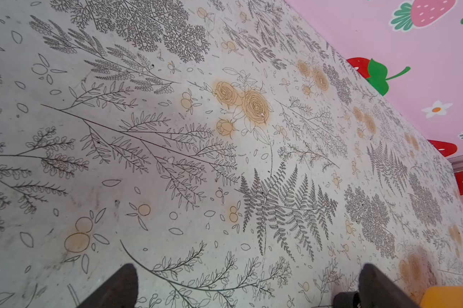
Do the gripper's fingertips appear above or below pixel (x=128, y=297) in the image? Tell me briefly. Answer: In the image, the gripper's fingertips are above pixel (x=128, y=297).
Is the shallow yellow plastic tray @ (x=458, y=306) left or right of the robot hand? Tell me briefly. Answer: Right, I think.
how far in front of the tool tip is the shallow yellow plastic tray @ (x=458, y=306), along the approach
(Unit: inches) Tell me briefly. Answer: The shallow yellow plastic tray @ (x=458, y=306) is 4.9 in ahead.
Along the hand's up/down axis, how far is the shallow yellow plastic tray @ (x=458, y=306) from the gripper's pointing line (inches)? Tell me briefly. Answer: 9.4 in down relative to the gripper axis.
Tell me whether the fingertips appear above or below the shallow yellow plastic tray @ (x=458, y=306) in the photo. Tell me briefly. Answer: In the photo, the fingertips are above the shallow yellow plastic tray @ (x=458, y=306).
